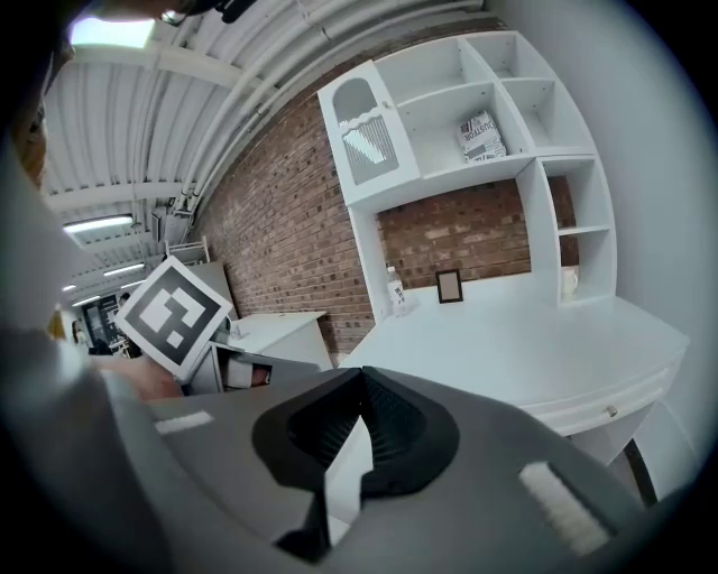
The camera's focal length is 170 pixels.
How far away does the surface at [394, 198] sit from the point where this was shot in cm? 65.9
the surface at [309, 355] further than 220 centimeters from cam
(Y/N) N.
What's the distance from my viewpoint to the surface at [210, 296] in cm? 9.8
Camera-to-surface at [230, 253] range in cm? 175.9
